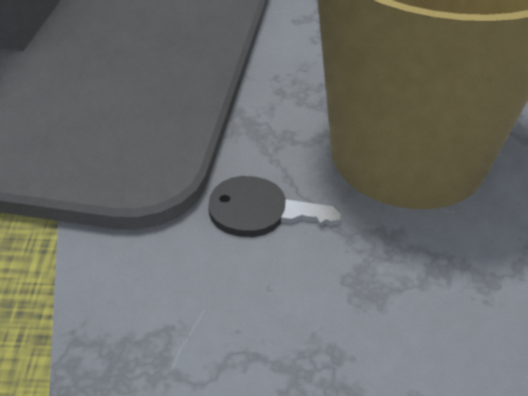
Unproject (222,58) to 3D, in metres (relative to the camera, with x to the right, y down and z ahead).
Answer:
(-0.017, -0.057, 0.307)

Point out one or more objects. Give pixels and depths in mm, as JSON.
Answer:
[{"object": "key", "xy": [261, 208], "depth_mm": 255}]

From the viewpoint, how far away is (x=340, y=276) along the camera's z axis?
23.8 centimetres

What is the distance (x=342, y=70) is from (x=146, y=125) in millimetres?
82

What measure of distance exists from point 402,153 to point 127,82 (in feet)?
0.385

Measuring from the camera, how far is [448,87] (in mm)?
214

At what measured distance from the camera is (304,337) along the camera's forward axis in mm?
221

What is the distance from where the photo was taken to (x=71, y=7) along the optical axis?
1.097 feet

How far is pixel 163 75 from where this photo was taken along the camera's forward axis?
0.298 meters

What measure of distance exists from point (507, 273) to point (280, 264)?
7.4cm

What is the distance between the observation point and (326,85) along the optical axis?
0.254 meters

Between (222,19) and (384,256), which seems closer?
(384,256)

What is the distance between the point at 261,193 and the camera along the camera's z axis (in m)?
0.260

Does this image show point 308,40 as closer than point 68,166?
No

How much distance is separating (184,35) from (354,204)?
0.114m

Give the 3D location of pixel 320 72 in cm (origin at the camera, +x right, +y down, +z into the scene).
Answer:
(2.4, -5.4, 31.9)

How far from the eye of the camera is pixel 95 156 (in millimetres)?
263

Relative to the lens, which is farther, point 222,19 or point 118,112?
point 222,19
